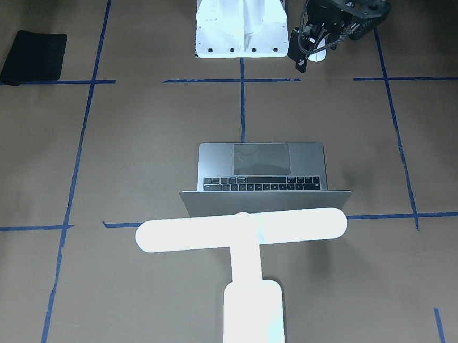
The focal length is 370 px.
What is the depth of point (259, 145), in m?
0.91
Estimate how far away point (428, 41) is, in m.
1.08
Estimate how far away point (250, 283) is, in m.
0.44
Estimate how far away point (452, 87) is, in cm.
101.8
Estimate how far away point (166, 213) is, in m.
0.84
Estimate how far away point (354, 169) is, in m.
0.90
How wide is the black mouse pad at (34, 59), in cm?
13.4
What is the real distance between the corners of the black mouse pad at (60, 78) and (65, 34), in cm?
14.8
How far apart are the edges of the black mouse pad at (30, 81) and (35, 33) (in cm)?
15.8
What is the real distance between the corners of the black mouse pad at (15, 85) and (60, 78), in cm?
11.6
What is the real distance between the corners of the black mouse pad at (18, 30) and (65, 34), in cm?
12.4
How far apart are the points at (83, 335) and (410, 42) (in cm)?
111.8
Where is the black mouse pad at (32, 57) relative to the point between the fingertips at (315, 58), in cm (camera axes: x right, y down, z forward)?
-73.7, -9.4, 28.1
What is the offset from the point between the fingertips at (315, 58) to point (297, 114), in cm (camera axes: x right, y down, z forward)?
-1.7, 6.8, 24.8
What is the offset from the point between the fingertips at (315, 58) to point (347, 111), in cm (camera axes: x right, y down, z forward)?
11.7, 5.7, 25.6
